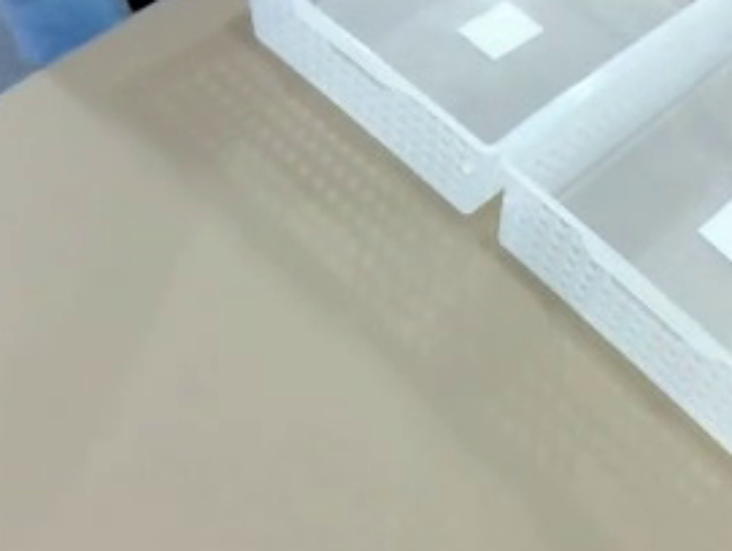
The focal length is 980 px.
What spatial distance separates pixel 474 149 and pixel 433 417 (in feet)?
0.459

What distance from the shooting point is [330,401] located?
1.637 feet

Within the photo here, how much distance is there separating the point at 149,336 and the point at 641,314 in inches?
10.05

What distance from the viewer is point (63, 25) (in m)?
0.697

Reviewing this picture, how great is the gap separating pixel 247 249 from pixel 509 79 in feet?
0.699

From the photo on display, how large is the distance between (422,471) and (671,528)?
133 millimetres

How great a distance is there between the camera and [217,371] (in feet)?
1.648

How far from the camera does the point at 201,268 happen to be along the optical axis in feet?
1.753

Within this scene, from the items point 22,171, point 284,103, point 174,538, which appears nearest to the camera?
point 174,538

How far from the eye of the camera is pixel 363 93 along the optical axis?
563 millimetres

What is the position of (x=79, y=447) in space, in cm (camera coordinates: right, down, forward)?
(-14.4, 8.5, 47.3)

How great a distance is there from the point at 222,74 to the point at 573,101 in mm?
224

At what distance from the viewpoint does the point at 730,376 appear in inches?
17.74

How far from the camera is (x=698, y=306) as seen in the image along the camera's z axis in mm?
546

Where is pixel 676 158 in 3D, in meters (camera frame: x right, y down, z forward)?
(0.198, -0.077, 0.605)

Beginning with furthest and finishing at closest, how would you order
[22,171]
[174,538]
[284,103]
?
[284,103], [22,171], [174,538]

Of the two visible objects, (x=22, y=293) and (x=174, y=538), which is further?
(x=22, y=293)

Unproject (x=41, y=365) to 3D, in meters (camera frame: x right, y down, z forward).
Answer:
(-0.170, 0.046, 0.495)

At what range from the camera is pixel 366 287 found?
53.6cm

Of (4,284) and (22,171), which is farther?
(22,171)

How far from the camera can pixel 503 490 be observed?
0.480 metres

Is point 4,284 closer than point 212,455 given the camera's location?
No

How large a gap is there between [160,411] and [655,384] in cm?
26.4
